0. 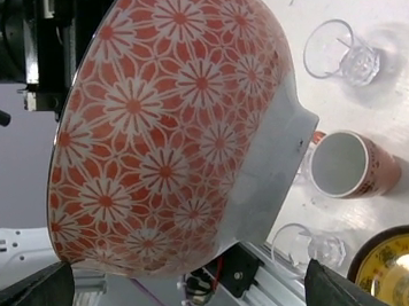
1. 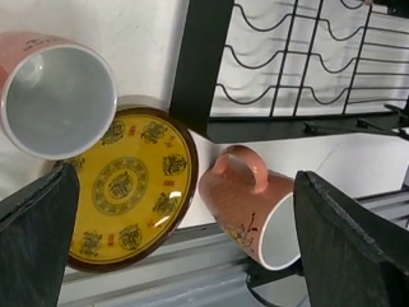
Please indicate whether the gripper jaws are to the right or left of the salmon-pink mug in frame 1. right
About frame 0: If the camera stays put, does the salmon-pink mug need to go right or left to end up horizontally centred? left
